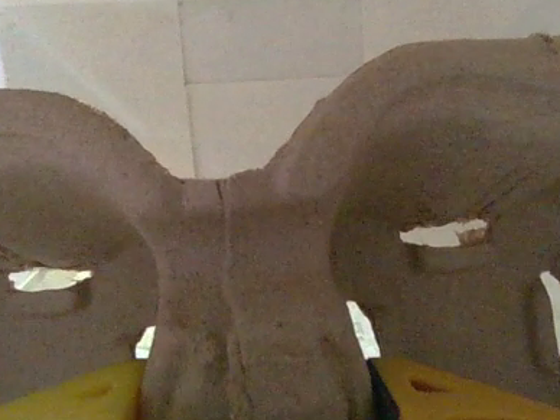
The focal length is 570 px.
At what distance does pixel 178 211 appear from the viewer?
75 millimetres

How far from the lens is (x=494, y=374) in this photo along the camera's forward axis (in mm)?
111

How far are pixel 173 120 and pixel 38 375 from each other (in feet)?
0.411

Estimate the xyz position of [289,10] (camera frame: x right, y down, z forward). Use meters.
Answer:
(0.003, -0.073, 0.204)

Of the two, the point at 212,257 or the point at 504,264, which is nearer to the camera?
the point at 212,257

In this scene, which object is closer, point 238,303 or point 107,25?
point 238,303

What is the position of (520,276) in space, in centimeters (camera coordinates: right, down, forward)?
(4.5, 1.2, 10.9)

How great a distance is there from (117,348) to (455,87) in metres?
0.080

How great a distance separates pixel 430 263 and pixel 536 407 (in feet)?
0.118

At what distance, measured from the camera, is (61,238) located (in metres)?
0.101

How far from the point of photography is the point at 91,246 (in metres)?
0.104

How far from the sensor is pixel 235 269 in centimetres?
7.4

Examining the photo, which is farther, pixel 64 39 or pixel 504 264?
pixel 64 39

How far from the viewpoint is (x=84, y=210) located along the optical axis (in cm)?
9.4

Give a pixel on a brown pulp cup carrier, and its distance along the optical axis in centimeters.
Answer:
[230,261], 7.4 centimeters

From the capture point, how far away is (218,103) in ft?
0.714

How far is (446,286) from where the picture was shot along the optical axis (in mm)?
108

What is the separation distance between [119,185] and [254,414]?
0.034m
